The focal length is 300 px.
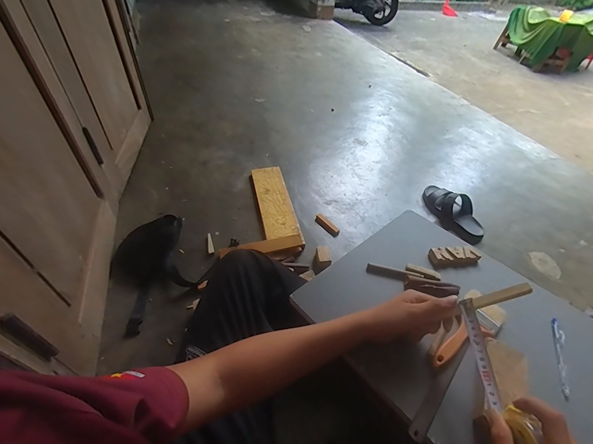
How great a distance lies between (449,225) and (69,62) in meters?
1.27

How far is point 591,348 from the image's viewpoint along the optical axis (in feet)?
1.62

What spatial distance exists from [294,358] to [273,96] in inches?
67.32

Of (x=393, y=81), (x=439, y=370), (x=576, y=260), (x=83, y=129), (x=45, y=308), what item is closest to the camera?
(x=439, y=370)

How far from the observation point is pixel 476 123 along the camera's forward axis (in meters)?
1.80

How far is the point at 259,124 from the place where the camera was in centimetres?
146.0

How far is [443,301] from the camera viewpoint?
446mm

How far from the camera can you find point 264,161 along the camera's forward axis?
1256 millimetres

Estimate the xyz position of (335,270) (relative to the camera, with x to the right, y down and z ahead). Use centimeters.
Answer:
(7.8, 9.8, 58.9)

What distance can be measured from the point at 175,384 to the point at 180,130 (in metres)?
1.34

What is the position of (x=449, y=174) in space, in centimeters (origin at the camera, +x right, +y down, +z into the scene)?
(69.0, -21.5, 133.8)

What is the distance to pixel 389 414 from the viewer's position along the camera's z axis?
0.54m

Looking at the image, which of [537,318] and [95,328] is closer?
[537,318]

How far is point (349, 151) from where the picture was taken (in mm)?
1373

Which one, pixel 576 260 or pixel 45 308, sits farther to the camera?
pixel 576 260

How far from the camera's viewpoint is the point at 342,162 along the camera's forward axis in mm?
1304

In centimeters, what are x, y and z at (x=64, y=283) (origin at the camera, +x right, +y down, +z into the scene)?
(-47.8, 12.6, 60.8)

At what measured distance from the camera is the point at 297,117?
159.4 centimetres

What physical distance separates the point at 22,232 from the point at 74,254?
17.8 centimetres

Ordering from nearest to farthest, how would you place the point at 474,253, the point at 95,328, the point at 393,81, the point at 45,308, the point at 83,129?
the point at 45,308 → the point at 474,253 → the point at 95,328 → the point at 83,129 → the point at 393,81

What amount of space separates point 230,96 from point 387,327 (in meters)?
1.62

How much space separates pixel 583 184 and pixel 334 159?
116.4 centimetres
